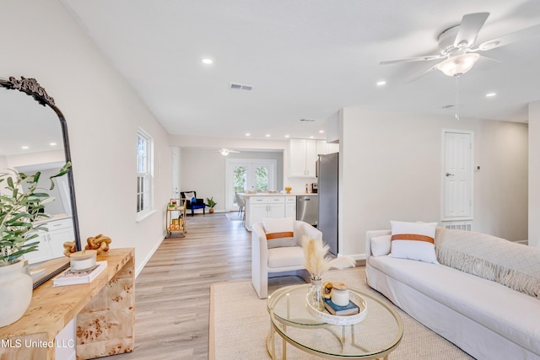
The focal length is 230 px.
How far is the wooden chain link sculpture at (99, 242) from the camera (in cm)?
165.8
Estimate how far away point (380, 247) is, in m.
2.64
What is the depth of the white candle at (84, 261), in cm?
133.0
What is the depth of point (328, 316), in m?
1.43
